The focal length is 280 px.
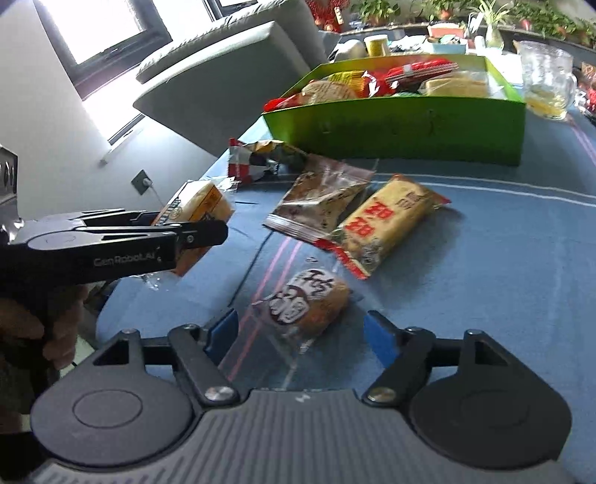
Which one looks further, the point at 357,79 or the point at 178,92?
the point at 178,92

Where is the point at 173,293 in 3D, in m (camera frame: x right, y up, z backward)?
(-0.119, -0.042, -0.238)

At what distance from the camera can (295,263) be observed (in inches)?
8.43

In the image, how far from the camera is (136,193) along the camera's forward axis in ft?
3.40

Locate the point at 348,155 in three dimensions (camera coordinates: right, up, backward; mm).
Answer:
(51, 101, -283)

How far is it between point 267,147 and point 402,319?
0.657 feet

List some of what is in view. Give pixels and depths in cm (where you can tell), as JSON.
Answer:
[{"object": "yellow-and-red bar", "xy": [380, 220], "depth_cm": 18.4}, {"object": "clear wrapper", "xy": [306, 302]}, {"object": "brown packet", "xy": [320, 196], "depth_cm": 23.5}]

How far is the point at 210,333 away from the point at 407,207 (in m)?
0.15

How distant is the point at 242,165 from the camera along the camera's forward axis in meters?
0.30

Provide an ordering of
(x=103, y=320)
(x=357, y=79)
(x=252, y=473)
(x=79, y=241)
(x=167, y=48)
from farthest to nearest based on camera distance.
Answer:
(x=167, y=48), (x=357, y=79), (x=103, y=320), (x=79, y=241), (x=252, y=473)

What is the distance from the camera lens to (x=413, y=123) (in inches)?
8.81

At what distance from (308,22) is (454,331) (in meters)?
0.74

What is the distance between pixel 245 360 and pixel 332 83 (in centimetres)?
32.1

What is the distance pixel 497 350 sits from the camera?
0.07 m

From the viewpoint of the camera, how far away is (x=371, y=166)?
26.6cm

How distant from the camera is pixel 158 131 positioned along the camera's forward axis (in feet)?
3.63

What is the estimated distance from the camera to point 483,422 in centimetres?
4.0

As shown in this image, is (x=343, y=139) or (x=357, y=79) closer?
(x=343, y=139)
